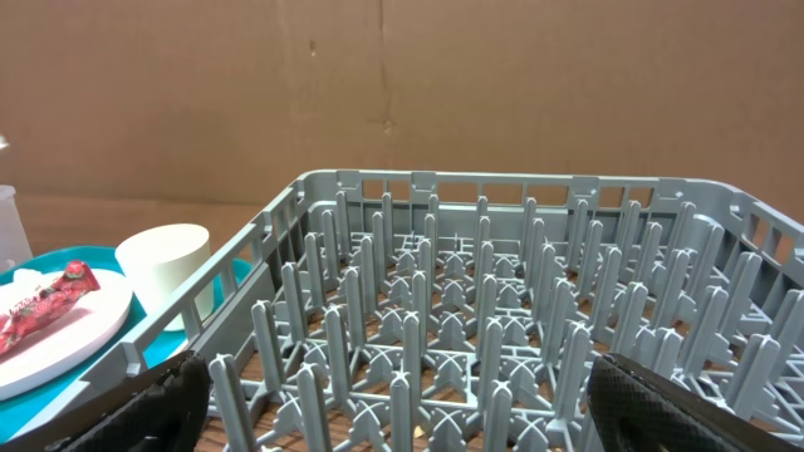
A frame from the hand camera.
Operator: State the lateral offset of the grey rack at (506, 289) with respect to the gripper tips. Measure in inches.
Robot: Right: 4.2 in
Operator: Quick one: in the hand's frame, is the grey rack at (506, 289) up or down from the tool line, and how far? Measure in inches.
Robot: Down: 6.1 in
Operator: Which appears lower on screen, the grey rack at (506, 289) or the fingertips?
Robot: The fingertips
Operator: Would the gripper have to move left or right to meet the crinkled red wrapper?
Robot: Left
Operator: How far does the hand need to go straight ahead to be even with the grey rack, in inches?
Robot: 10.7 in
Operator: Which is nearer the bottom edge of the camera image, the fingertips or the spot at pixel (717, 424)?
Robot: The spot at pixel (717, 424)
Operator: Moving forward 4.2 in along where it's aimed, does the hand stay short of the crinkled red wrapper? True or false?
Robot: True
